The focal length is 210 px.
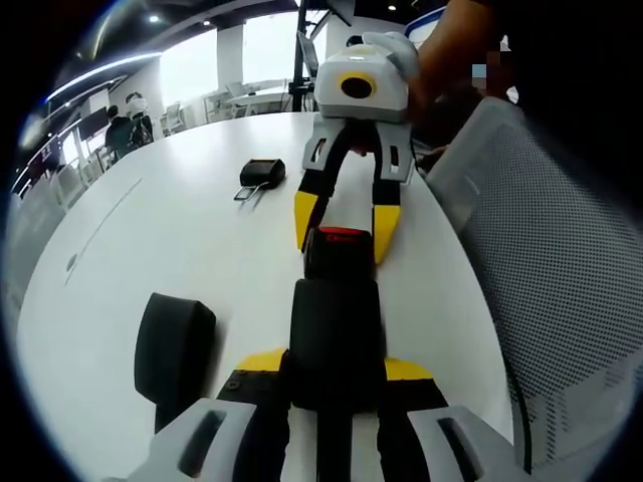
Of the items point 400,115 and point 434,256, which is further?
point 434,256

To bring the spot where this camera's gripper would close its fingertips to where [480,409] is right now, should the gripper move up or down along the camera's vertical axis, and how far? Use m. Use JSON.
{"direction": "down", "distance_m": 0.053}

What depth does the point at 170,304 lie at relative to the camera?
10.7cm

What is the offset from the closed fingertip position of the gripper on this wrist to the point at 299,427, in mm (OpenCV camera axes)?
(-21, 41, -22)

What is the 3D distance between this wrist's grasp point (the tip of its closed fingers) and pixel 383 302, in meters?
0.06

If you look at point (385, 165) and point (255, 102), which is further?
point (255, 102)

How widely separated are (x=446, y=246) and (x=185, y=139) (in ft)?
2.37

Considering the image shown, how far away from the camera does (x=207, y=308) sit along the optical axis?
0.403 ft

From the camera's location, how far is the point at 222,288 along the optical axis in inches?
6.01

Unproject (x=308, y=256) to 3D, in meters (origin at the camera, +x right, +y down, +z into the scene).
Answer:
(-0.015, 0.001, 0.149)

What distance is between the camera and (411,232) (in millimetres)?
205

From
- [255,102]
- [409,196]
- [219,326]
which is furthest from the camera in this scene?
[255,102]

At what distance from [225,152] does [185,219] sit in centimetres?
21.2

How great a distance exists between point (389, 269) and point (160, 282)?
209 mm

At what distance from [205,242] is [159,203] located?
0.15 metres

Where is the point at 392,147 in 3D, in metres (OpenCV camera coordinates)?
(0.053, -0.094, 0.162)

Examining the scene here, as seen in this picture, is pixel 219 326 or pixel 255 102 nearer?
pixel 219 326

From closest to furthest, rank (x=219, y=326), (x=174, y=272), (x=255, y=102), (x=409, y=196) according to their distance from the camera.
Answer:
(x=219, y=326)
(x=174, y=272)
(x=409, y=196)
(x=255, y=102)

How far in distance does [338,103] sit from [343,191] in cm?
11.7

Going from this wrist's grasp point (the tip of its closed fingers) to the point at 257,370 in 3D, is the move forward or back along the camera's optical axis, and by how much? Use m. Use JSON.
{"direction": "back", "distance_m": 0.033}

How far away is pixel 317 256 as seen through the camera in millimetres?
146

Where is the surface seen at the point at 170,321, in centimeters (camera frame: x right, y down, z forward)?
(-9.9, 4.1, 10.0)

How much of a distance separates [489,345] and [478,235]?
13.2 centimetres

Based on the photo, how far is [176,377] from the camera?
8.3 cm

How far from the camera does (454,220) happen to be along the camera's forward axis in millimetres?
246

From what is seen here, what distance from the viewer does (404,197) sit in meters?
0.25

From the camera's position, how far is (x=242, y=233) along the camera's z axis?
193 mm
